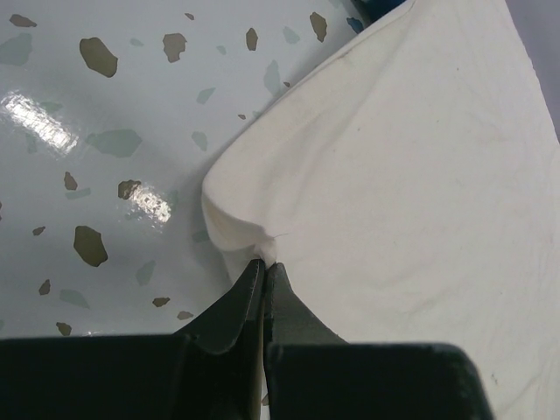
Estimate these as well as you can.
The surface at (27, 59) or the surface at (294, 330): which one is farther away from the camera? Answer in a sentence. That would be the surface at (27, 59).
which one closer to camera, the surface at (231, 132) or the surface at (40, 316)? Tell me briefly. Going with the surface at (40, 316).
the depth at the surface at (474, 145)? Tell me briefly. Estimated at 360 mm.
